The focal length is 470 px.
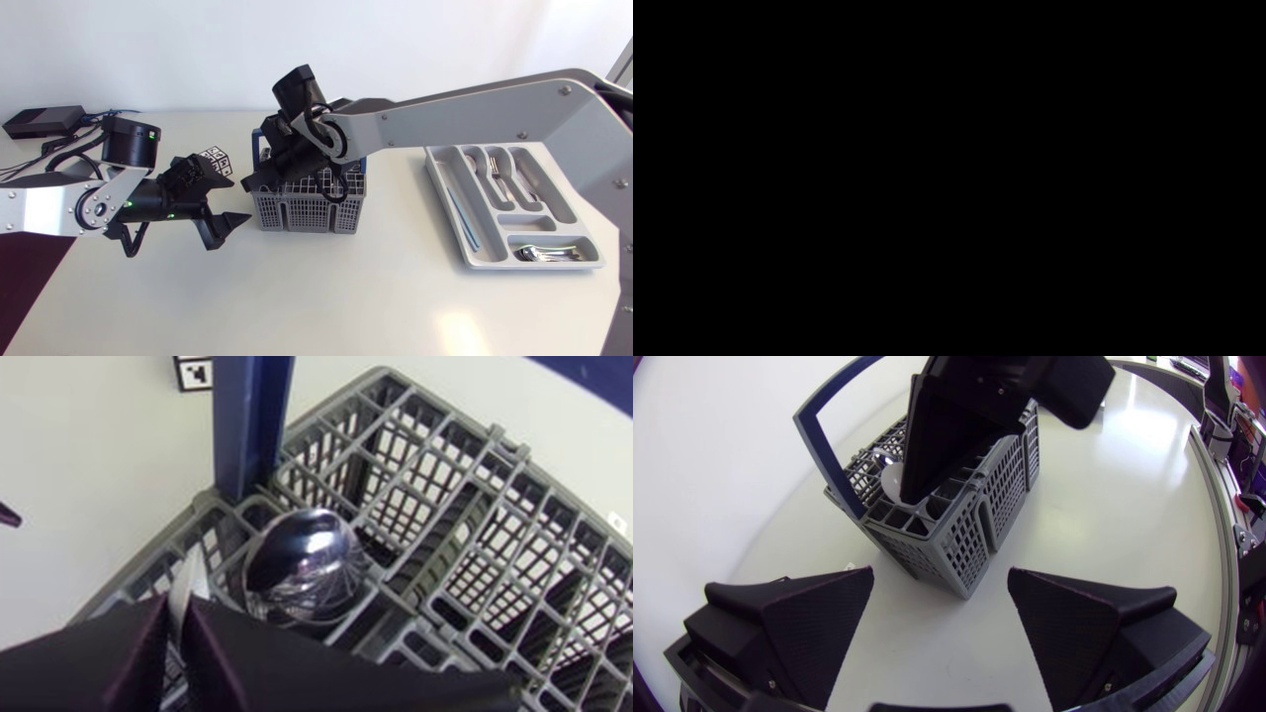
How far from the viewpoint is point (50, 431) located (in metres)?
0.288

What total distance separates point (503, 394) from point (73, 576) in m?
0.333

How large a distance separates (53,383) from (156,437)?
0.112m

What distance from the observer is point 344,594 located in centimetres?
11.9

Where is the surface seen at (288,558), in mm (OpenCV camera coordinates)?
(-7, 6, 117)

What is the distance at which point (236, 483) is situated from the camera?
0.417 feet

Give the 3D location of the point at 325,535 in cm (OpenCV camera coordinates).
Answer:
(0.2, 0.0, 12.0)

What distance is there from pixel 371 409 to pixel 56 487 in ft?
0.699

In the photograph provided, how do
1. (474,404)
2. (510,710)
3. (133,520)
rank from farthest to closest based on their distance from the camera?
(474,404), (133,520), (510,710)

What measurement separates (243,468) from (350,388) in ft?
0.200

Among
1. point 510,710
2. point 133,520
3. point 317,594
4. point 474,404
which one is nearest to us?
point 510,710

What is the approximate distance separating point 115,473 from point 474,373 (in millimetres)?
283

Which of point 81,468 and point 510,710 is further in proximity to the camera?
point 81,468

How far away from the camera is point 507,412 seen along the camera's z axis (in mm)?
333

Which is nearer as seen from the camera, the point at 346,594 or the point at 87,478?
the point at 346,594

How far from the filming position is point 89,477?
10.77 inches

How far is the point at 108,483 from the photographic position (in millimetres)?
273

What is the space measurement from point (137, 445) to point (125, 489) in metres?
0.035

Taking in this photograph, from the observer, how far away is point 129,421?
0.978 ft

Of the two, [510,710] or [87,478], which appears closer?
[510,710]

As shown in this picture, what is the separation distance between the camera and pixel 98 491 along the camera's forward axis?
0.269m

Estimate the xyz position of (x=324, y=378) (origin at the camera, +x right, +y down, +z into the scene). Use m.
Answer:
(0.008, -0.112, 0.332)

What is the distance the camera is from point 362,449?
158mm
